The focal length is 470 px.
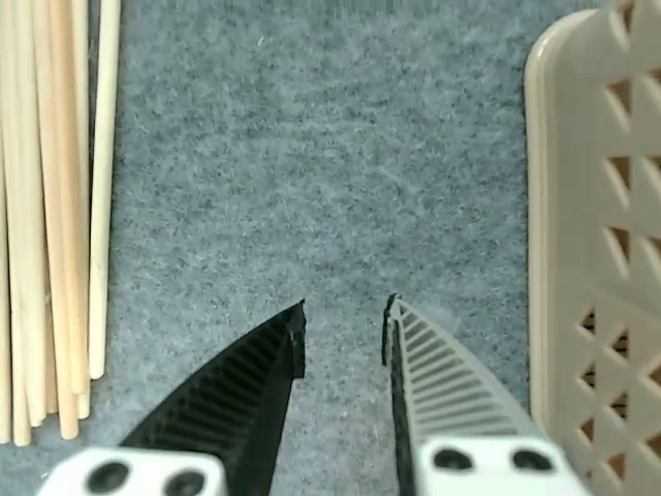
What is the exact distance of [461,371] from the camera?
101 millimetres

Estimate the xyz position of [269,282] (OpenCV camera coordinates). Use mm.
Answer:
(-21, 12, 160)

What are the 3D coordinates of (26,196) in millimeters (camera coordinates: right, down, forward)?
(-100, -17, 154)

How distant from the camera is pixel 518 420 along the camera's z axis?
0.279 ft

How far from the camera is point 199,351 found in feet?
0.543

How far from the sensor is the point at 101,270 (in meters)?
0.159

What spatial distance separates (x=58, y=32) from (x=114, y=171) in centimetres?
4.4

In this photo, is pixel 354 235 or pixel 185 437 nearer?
pixel 185 437

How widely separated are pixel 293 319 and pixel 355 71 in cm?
7.9

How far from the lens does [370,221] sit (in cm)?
15.4

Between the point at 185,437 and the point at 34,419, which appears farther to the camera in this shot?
the point at 34,419

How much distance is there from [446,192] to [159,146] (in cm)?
9.5

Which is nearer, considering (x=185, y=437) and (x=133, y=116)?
(x=185, y=437)

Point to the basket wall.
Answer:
(598, 258)

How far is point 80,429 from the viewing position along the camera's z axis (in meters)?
0.174

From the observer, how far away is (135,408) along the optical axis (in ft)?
0.561

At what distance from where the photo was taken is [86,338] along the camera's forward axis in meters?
0.163
